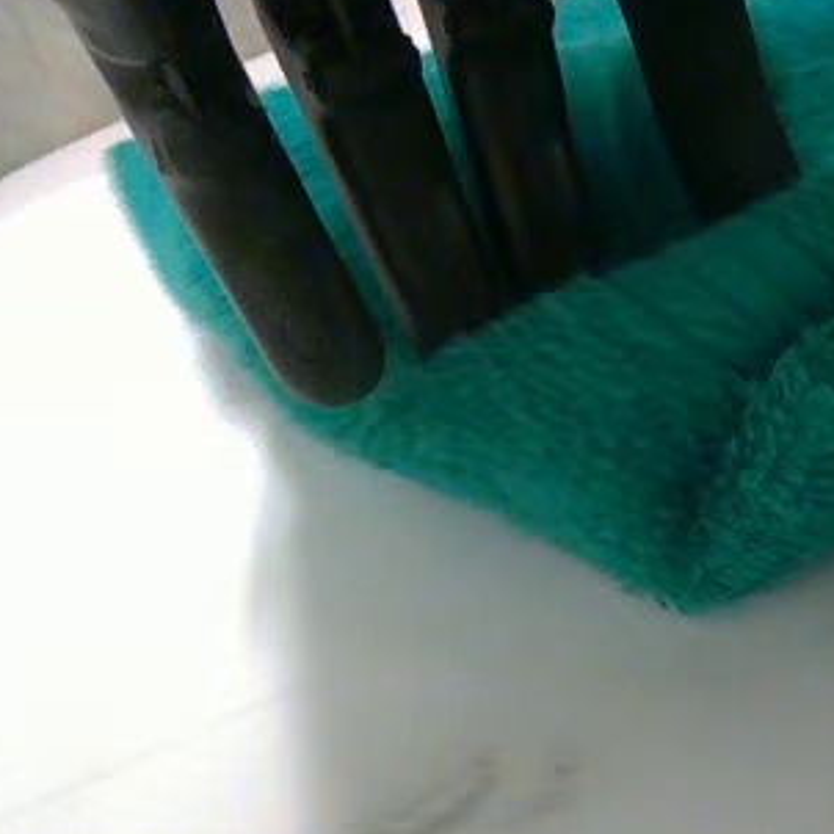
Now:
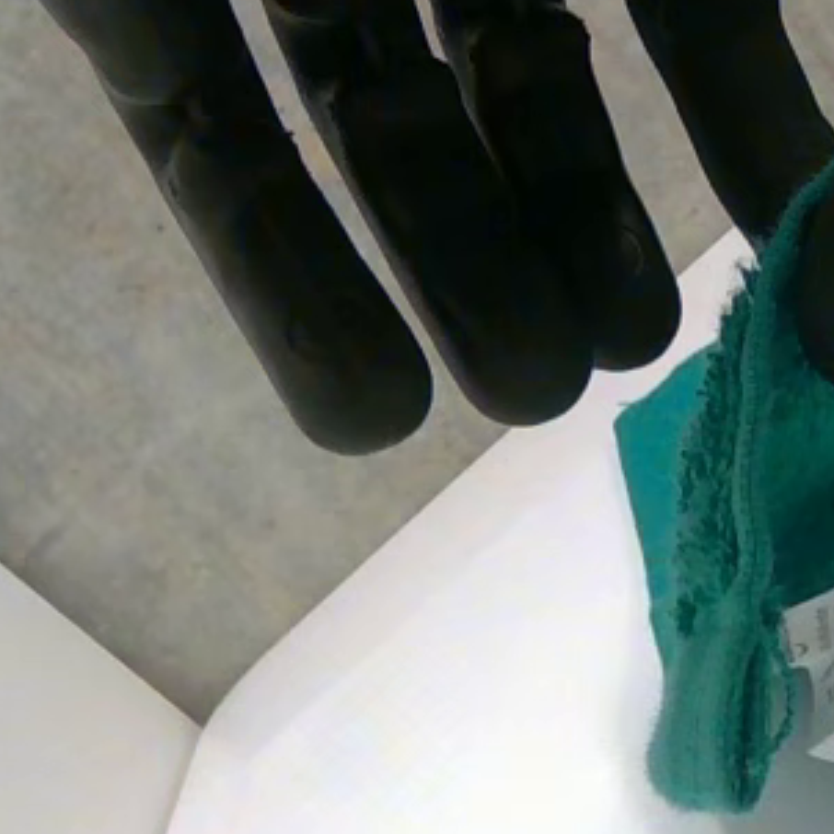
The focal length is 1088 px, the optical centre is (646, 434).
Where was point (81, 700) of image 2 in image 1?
out of view
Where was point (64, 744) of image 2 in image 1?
out of view
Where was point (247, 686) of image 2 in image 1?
[11, 181]
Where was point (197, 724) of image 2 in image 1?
out of view
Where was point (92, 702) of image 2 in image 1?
out of view
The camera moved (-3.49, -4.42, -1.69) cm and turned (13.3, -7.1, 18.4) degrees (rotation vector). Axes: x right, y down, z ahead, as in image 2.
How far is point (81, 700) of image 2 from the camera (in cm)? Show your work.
Match in image 1: out of view, so can't triangulate
Depth ≈ 57.2 cm
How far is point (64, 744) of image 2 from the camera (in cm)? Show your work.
Match in image 1: out of view, so can't triangulate
Depth ≈ 53.3 cm
